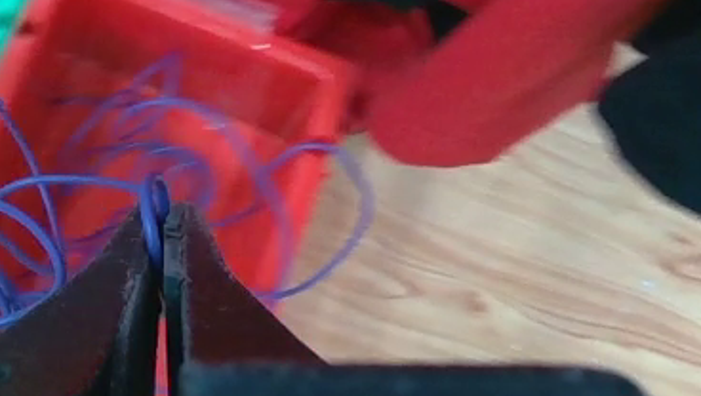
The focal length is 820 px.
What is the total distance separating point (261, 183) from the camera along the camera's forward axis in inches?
13.21

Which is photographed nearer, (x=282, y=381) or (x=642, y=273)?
(x=282, y=381)

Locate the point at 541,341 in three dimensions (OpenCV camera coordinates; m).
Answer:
(0.080, 0.061, 0.384)

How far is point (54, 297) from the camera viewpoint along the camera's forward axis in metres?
0.09

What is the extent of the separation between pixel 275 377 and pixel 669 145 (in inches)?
6.31

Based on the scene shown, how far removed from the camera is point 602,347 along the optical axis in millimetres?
392

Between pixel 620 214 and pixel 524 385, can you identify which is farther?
pixel 620 214

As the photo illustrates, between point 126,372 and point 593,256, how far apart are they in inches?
13.81

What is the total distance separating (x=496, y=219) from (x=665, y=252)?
82 millimetres

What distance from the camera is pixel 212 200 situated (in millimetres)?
351

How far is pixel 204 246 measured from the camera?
118mm

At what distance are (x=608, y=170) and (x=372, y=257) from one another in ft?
0.41

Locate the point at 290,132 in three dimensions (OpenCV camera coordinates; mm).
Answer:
(-26, -28, 344)

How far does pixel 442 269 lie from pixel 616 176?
9.9 centimetres

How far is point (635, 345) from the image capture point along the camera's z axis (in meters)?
0.40

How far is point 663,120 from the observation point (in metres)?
0.18

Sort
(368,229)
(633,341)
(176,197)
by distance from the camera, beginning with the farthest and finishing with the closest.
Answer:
1. (633,341)
2. (368,229)
3. (176,197)

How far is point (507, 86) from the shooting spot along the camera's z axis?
21.9 cm

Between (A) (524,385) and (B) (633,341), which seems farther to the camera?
(B) (633,341)

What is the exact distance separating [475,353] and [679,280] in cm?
10.5

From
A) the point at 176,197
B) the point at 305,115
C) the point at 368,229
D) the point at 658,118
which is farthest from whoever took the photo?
the point at 368,229

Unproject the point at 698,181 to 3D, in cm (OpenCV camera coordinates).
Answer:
(6.7, -0.4, 17.7)

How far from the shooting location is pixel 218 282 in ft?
0.34
